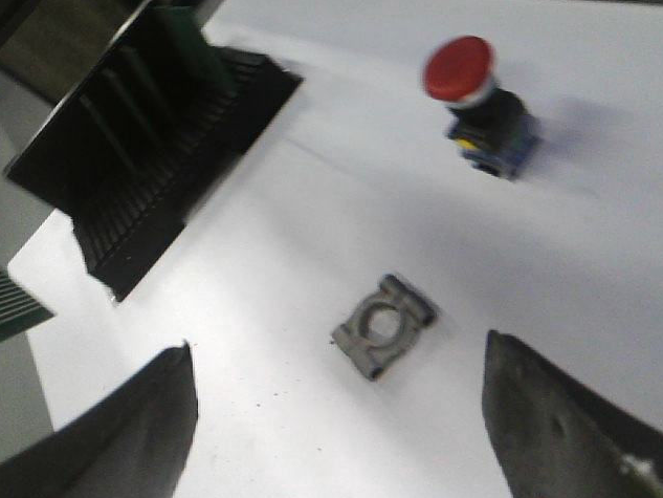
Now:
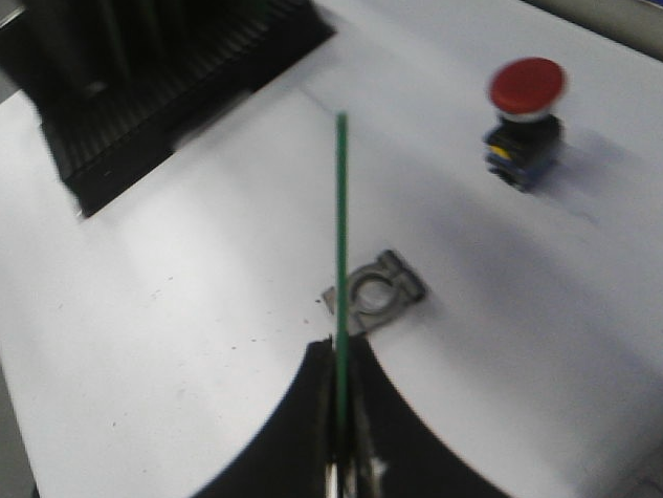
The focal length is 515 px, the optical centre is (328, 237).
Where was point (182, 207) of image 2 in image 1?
[198, 276]
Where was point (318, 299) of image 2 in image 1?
[332, 340]
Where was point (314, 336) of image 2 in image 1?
[334, 380]
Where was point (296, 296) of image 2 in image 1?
[309, 341]
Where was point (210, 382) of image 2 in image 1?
[241, 446]
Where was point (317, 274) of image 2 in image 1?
[327, 314]
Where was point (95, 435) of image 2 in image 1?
out of view
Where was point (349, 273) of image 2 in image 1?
[355, 307]
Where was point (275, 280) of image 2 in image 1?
[288, 329]
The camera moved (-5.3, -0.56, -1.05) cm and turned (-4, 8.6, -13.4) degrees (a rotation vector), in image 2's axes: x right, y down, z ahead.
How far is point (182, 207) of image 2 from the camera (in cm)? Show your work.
In image 1: (198, 276)
Lens distortion: small
Corrected for the turn = (198, 276) rotated by (4, -8.6, 13.4) degrees = (111, 199)
Parallax in x = 111 - 182 = -71 px
Pixels from centre = 111 - 328 = -217 px
Depth = (focal length · move right - pixels from centre · move ahead) / parallax = (515 · (-5.3) - (-217) · (-1.05)) / (-71) = (-2729.5 - 227.85) / (-71) = -2957.35 / (-71) = 41.7 cm
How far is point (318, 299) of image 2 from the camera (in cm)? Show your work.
In image 1: (332, 340)
Lens distortion: small
Corrected for the turn = (332, 340) rotated by (4, -8.6, 13.4) degrees = (235, 294)
Parallax in x = 235 - 318 = -83 px
Pixels from centre = 235 - 328 = -93 px
Depth = (focal length · move right - pixels from centre · move ahead) / parallax = (515 · (-5.3) - (-93) · (-1.05)) / (-83) = (-2729.5 - 97.65) / (-83) = -2827.15 / (-83) = 34.1 cm
